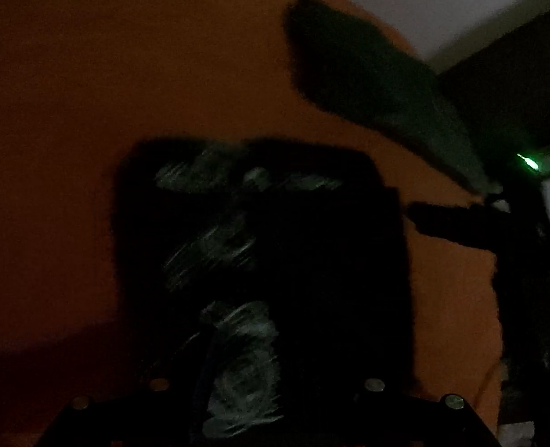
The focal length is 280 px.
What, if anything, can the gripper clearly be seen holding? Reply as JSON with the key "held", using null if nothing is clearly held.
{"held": null}
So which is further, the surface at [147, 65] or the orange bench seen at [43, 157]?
The surface at [147, 65].
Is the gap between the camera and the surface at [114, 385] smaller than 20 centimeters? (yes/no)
Yes.
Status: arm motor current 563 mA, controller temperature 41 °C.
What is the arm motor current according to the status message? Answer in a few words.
563 mA
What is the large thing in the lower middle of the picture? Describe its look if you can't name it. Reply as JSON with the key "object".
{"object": "a dark, squarish item with pale swirling markings on its left side"}
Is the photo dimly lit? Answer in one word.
Yes
